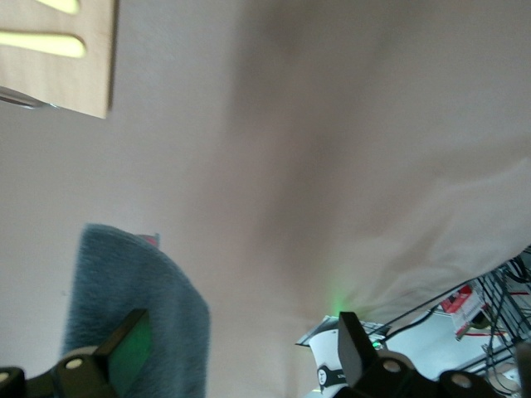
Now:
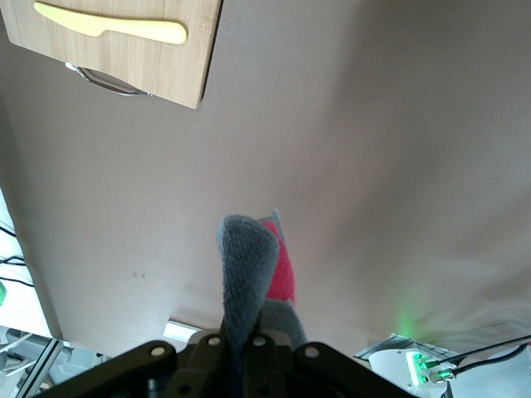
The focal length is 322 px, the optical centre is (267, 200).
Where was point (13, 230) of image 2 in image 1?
out of view
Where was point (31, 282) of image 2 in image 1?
out of view
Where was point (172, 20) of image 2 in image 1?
[68, 34]
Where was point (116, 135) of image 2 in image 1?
[25, 149]
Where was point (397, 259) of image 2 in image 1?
[316, 245]
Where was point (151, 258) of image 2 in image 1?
hidden
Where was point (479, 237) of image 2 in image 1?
[380, 216]
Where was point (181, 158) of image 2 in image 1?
[97, 168]
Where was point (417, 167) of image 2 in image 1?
[317, 159]
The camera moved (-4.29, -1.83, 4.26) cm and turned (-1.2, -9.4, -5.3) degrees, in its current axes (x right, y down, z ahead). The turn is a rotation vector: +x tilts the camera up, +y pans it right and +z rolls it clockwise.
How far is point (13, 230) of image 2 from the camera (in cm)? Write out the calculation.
In image 1: out of view, so can't triangulate
Depth by eye: about 70.5 cm
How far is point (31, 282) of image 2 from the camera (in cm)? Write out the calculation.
In image 1: out of view, so can't triangulate
Depth by eye: about 87.1 cm
